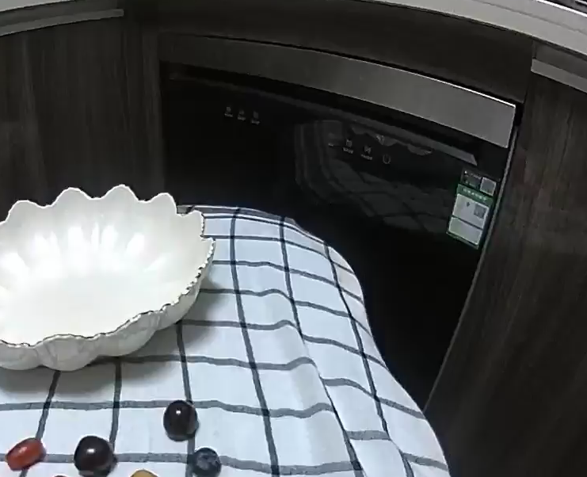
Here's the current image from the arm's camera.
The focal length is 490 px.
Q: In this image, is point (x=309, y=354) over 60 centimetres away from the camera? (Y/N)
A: N
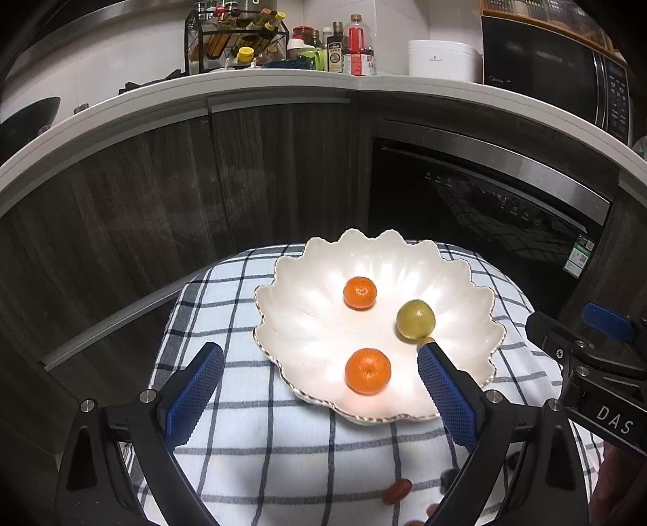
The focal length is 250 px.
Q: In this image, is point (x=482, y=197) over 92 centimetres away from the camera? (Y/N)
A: N
